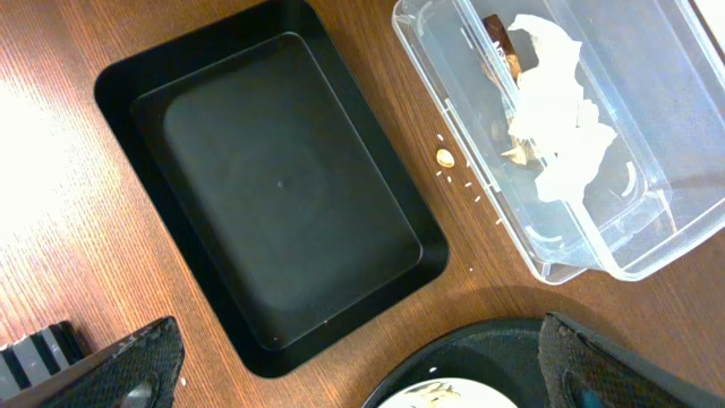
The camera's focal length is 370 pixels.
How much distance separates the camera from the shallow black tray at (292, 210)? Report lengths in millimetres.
The depth is 330 millimetres.
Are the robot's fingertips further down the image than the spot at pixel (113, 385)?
No.
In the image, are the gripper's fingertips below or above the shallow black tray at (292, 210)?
The gripper's fingertips appear below the shallow black tray at (292, 210) in the image.
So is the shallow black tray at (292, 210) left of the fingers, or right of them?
Easy: left.
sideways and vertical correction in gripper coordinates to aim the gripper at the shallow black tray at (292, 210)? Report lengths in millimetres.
Move 63 millimetres left and 77 millimetres down.
